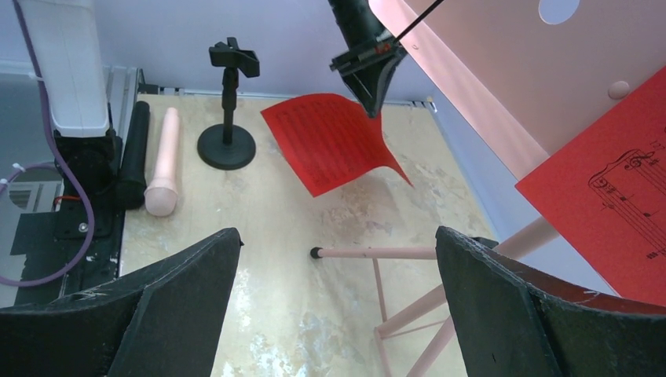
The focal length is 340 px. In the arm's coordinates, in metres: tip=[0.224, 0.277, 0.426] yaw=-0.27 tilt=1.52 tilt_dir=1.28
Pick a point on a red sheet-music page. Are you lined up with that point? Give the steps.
Red sheet-music page: at (595, 188)
Where the gripper would land, going straight down: below the picture
Offset right in the picture ≈ 0.120 m
Offset up in the picture ≈ 0.031 m
Picture right, in the arm's axes = (cos(yaw), sin(yaw)) = (cos(-0.27), sin(-0.27)) = (0.964, -0.267)
Picture up, in the arm's axes = (-sin(yaw), cos(yaw)) = (0.267, 0.964)
Move = offset right * picture right + offset up * picture up = 0.120 * (0.964, -0.267) + 0.031 * (0.267, 0.964) = (0.124, -0.002) m
Target = tip + move = (0.224, 0.277) + (0.124, -0.002) = (0.348, 0.275) m
Distance to move = sqrt(0.124^2 + (-0.002)^2) = 0.124 m
Lined up (within 0.02 m)? 0.124 >= 0.02, so no
